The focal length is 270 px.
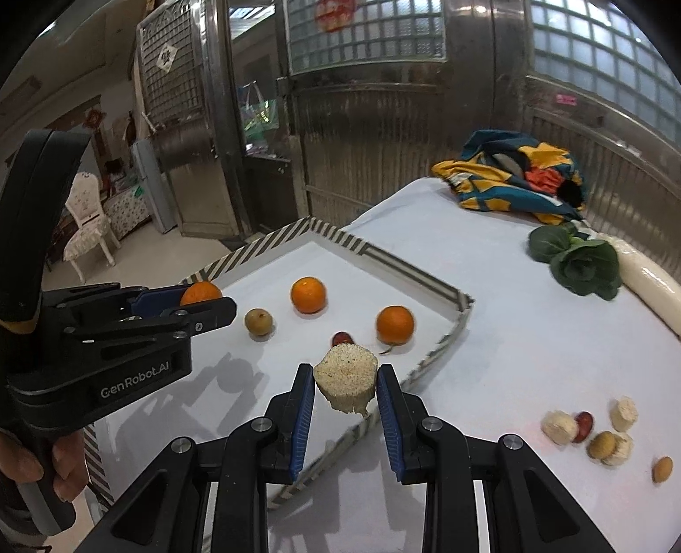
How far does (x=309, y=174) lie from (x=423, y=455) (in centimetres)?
115.3

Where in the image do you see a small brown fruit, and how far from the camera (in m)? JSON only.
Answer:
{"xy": [259, 321], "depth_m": 0.224}

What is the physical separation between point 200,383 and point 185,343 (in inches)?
5.04

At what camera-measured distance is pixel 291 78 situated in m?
0.842

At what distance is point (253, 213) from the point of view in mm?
1960

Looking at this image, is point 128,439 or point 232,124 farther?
point 232,124

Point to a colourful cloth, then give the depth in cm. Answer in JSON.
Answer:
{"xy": [513, 178], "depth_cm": 38.3}

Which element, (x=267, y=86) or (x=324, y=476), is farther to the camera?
(x=267, y=86)

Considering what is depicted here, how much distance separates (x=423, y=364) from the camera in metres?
0.167

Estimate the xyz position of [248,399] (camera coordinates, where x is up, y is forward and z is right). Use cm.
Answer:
(-9.3, 18.5, -7.2)

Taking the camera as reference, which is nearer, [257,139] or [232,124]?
[232,124]

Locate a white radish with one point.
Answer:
(653, 287)

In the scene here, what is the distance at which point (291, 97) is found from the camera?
0.904 meters

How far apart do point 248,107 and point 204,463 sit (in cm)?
283.5

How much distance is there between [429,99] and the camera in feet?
1.845

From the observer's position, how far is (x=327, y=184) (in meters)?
1.050

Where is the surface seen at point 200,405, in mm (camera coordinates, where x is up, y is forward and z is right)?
(-101, 178, -113)

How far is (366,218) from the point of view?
442 millimetres

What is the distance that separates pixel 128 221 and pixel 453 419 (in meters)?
3.522

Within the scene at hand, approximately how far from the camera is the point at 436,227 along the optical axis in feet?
1.230
